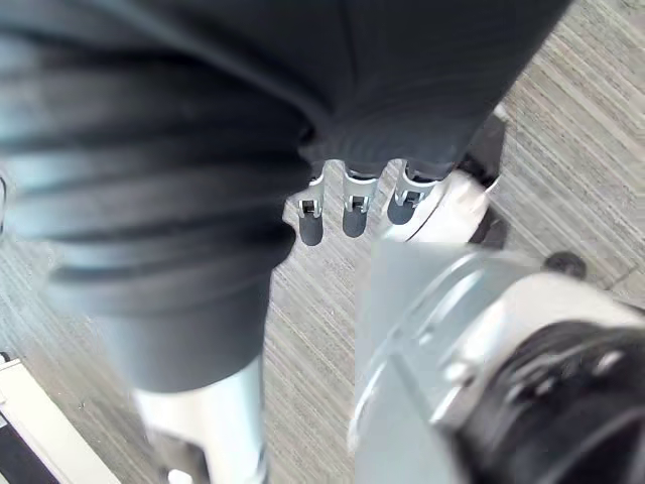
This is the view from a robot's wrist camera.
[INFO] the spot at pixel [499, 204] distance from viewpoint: 47.4 centimeters
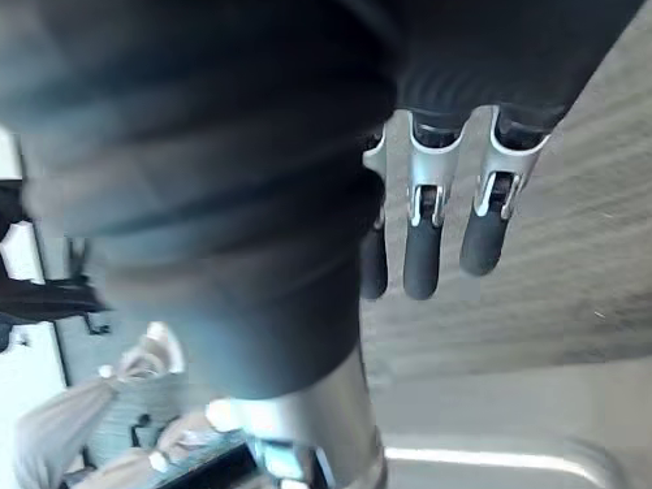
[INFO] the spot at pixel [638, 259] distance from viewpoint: 51.1 centimeters
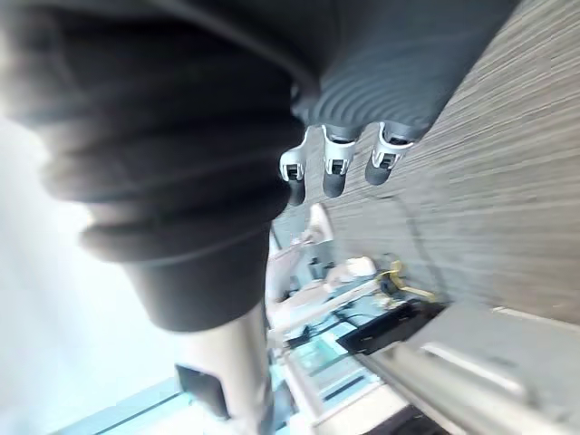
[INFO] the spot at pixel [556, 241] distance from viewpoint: 60.5 centimeters
